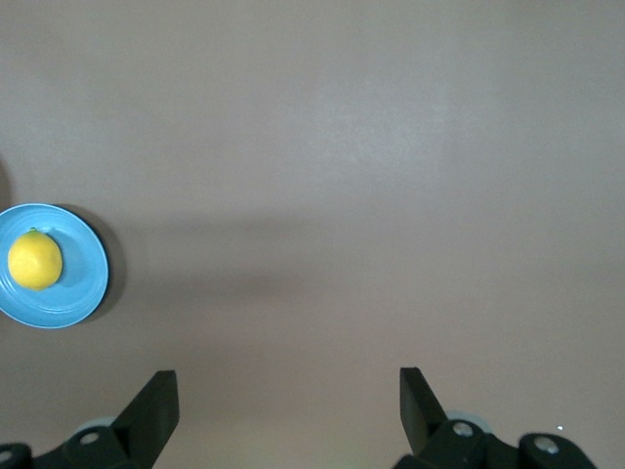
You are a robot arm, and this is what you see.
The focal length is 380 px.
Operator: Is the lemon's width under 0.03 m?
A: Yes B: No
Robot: B: No
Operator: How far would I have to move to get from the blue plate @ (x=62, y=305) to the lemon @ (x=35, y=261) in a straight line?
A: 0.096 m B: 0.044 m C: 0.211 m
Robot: A: 0.096 m
